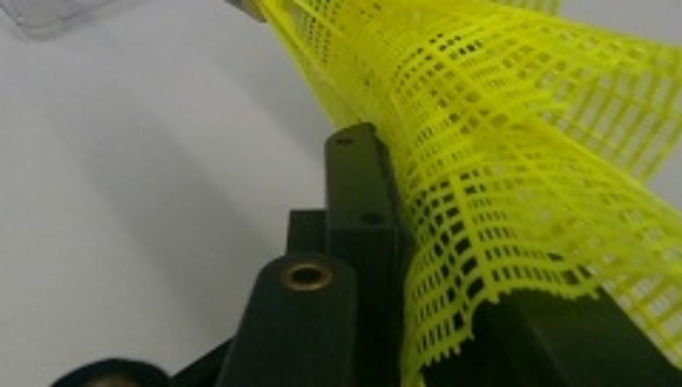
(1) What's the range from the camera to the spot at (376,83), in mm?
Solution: About 102 mm from the camera.
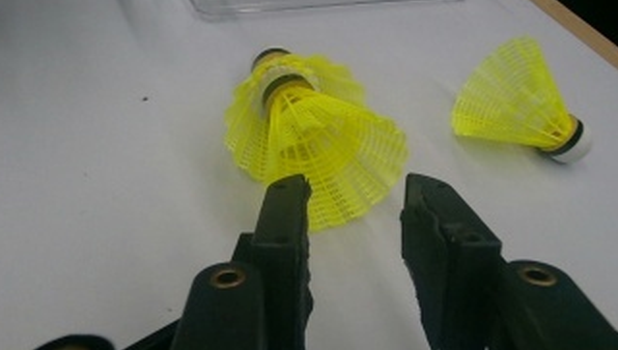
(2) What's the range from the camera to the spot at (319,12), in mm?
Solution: About 309 mm from the camera.
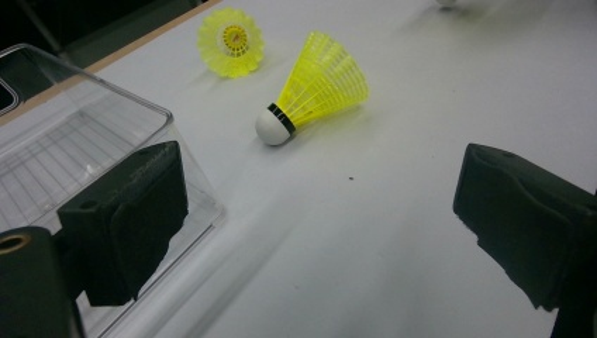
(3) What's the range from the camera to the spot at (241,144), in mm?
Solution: About 242 mm from the camera.
